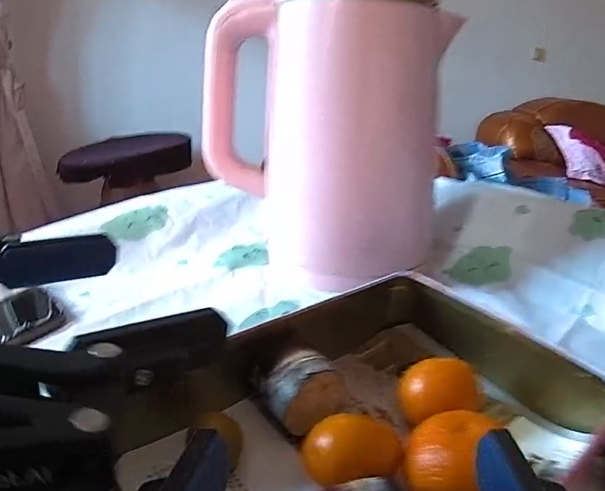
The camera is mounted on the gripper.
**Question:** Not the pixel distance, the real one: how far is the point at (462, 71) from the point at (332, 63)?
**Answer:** roughly 250.2 centimetres

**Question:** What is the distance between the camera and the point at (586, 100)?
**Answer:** roughly 261.7 centimetres

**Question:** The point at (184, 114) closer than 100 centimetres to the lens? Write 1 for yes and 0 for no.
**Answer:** 0

